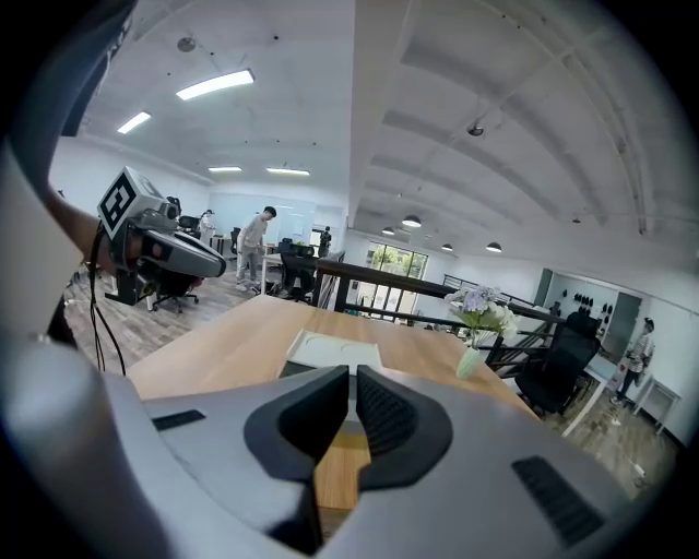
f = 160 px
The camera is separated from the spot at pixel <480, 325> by 466 millimetres.
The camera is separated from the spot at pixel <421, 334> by 830 millimetres.
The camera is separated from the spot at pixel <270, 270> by 4223 millimetres.
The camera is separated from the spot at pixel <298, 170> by 3705 millimetres.
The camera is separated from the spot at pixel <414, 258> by 6404 millimetres.
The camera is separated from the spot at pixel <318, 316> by 801 millimetres.
